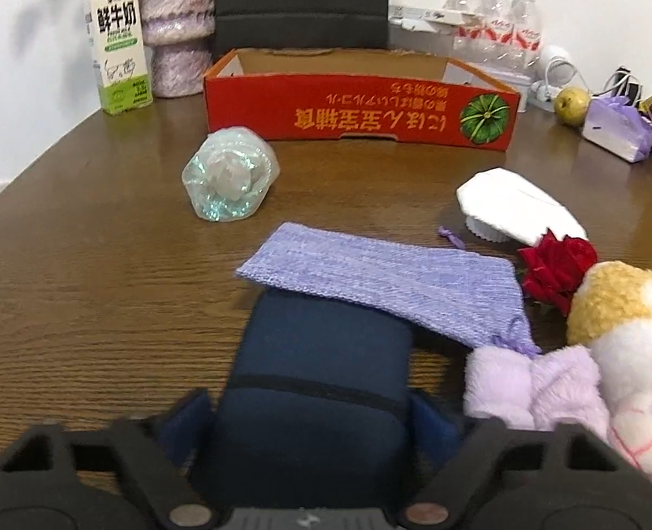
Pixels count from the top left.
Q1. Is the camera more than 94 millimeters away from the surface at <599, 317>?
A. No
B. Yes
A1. B. Yes

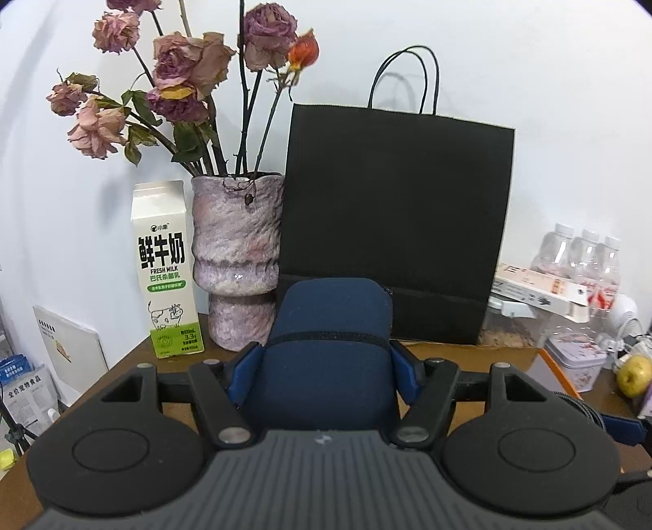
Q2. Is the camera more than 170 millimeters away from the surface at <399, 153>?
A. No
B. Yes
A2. B. Yes

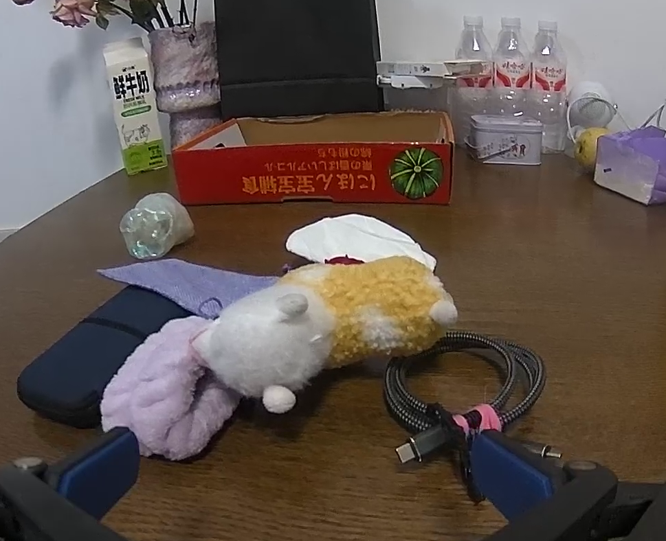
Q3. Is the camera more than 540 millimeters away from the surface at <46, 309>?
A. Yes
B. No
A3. B. No

